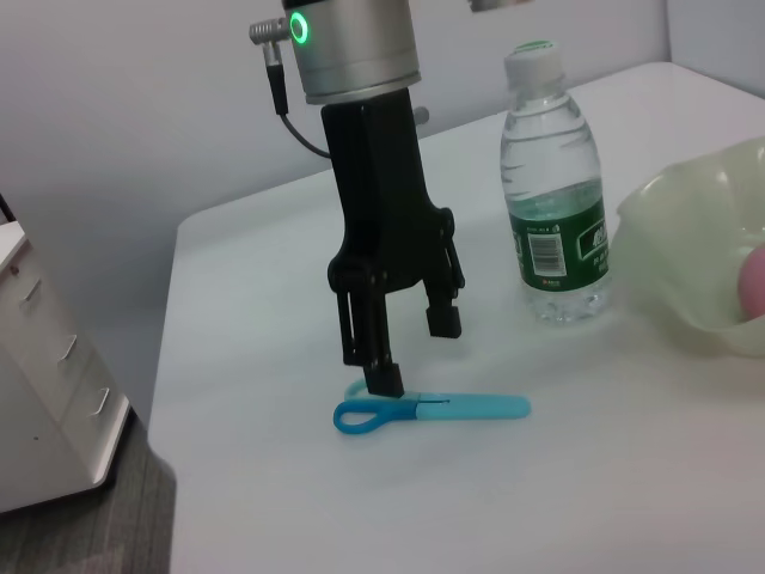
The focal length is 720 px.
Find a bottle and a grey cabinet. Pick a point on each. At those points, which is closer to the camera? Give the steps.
Bottle: at (551, 215), depth ≈ 44.3 cm
Grey cabinet: at (47, 384), depth ≈ 152.6 cm
Compare the depths: 44.3 < 152.6
Answer: bottle
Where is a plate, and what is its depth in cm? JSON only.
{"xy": [699, 258], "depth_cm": 49.2}
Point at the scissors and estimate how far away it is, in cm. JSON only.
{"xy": [429, 411], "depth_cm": 44.1}
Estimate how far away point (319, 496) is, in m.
0.413
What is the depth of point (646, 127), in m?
0.715
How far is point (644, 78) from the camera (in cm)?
82.2
